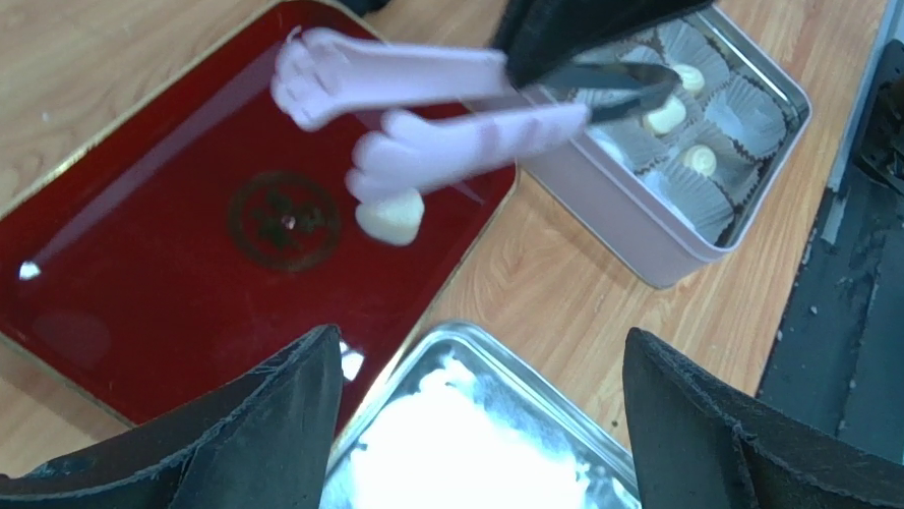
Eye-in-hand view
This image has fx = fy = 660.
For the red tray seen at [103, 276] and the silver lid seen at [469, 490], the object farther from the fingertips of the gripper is the red tray.
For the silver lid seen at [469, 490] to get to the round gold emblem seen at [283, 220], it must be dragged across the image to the left.
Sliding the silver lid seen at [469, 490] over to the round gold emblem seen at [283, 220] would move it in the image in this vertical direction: up.
